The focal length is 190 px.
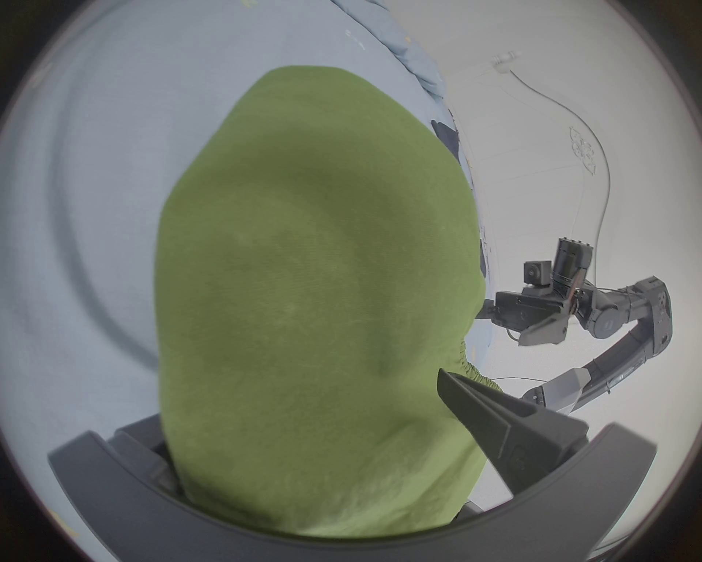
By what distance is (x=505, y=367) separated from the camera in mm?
609

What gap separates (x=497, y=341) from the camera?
63.4 centimetres

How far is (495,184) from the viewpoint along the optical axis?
2.113 feet

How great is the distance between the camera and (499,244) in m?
0.659

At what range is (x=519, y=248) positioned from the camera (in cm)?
60.2

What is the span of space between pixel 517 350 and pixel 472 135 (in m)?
0.994

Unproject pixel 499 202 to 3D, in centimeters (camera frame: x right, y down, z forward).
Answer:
(63.0, -33.5, 64.4)

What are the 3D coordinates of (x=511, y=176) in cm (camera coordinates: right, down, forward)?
(68.2, -44.7, 58.7)

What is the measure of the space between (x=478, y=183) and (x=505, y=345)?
27.73 inches

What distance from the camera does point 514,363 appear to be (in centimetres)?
58.6

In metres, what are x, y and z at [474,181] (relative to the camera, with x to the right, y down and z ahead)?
(0.560, -0.455, 0.706)

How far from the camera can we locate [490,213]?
2.215 ft

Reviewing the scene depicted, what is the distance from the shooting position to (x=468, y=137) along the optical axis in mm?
698

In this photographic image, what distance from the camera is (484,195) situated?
26.92 inches
